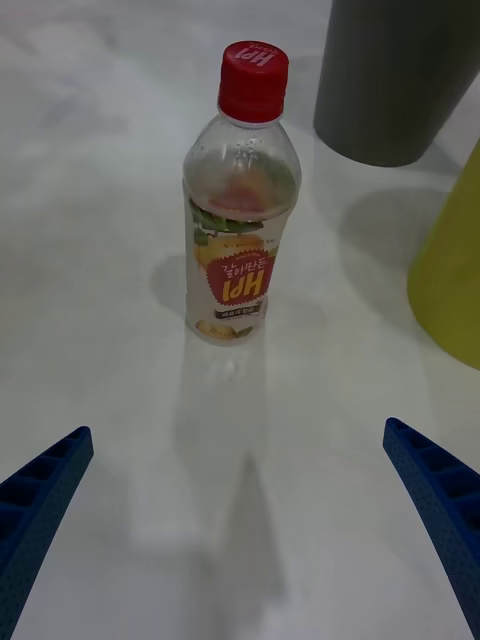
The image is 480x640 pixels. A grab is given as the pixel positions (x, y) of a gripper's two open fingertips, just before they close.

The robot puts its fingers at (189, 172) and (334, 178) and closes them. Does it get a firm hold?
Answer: No

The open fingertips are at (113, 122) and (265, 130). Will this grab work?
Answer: No

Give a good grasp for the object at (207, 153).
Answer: [[175, 127], [321, 132]]

